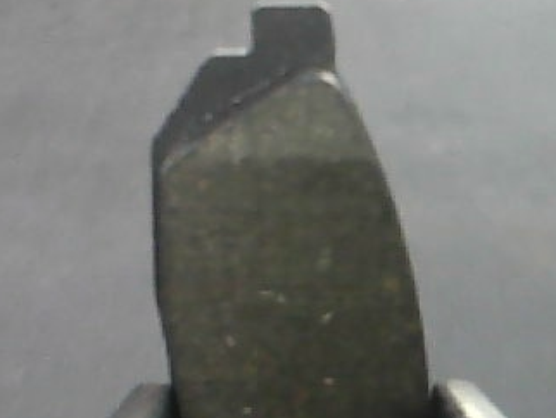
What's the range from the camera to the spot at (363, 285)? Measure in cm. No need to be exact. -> approx. 12 centimetres
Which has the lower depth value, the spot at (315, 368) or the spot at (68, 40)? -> the spot at (315, 368)
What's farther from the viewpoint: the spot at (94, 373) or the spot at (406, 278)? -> the spot at (94, 373)
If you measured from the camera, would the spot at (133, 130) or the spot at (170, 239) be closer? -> the spot at (170, 239)
